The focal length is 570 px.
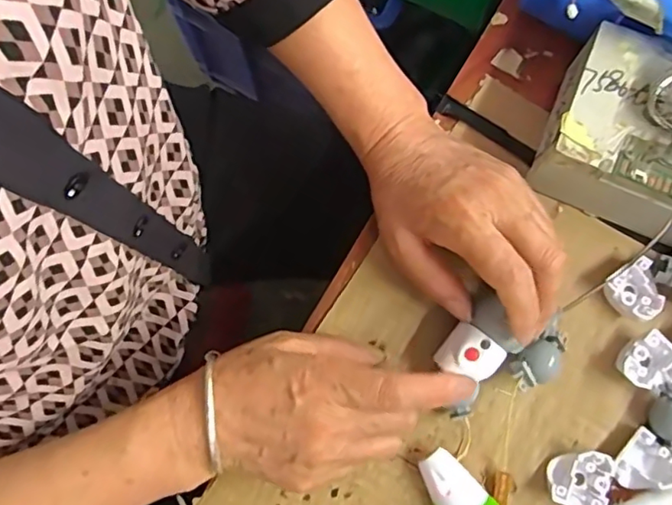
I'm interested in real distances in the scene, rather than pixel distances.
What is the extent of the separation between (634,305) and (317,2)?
25.4cm

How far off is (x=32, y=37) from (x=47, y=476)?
21.4 centimetres

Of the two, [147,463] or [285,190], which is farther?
[285,190]

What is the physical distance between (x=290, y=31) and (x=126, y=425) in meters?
0.23

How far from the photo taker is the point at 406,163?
1.056 ft

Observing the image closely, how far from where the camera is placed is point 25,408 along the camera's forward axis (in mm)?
317

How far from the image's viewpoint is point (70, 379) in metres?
0.32

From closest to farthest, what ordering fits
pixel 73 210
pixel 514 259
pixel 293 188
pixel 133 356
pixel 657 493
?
pixel 73 210, pixel 514 259, pixel 657 493, pixel 133 356, pixel 293 188

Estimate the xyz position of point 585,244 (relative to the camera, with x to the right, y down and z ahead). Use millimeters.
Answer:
(159, -5, 360)

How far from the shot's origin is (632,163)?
312 mm

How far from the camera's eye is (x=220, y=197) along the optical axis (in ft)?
1.71

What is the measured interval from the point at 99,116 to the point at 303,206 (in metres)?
0.28

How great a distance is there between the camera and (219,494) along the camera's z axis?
13.04 inches

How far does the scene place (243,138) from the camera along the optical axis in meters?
0.50

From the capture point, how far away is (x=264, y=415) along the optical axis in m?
0.29

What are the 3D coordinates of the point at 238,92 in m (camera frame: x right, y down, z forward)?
(-0.083, -0.135, 0.481)

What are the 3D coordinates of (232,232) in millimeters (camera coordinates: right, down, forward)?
(-96, -19, 527)

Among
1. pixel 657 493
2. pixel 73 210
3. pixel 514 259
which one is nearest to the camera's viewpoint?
pixel 73 210

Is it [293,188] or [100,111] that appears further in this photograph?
[293,188]

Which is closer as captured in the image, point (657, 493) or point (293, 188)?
point (657, 493)

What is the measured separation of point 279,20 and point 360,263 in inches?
5.90

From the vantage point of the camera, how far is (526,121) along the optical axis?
1.224 feet

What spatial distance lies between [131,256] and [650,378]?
0.992 feet
